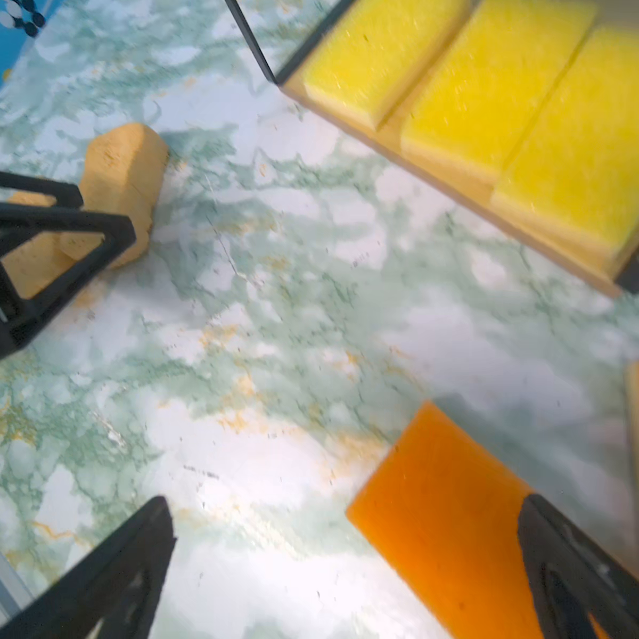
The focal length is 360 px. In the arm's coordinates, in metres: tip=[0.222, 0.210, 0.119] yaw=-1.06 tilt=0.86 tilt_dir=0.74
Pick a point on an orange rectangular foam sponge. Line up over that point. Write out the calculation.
Orange rectangular foam sponge: at (434, 509)
Where the gripper would land: (388, 485)
Gap right in the image ≈ 0.021 m
Gap up in the image ≈ -0.009 m
Image right, in the arm's axes = (cos(yaw), sin(yaw)) = (cos(-1.06), sin(-1.06)) = (0.489, -0.872)
Image up, in the arm's axes = (-sin(yaw), cos(yaw)) = (0.872, 0.489)
Move = gap right × image right + gap up × image up = 0.021 × (0.489, -0.872) + (-0.009) × (0.872, 0.489) = (0.002, -0.023) m
New position = tip + move = (0.222, 0.210) + (0.002, -0.023) = (0.224, 0.187) m
Distance to move = √(0.002² + (-0.023)²) = 0.023 m
Lined up already (within 0.02 m)? 0.023 ≥ 0.02, so no
